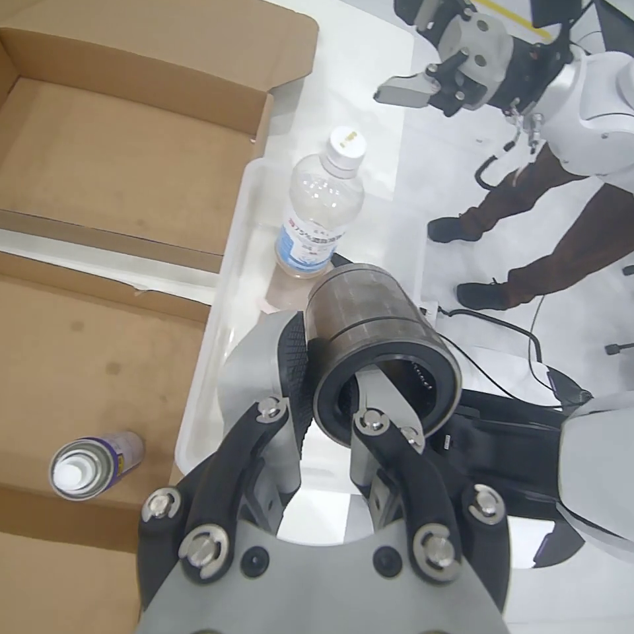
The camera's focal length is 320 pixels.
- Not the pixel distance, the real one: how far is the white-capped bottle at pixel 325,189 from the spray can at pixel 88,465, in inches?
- 10.8in
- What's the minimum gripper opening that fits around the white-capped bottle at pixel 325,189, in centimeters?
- 6.4cm
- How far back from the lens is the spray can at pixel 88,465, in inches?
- 8.4in
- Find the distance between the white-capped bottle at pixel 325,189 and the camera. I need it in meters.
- 0.259m
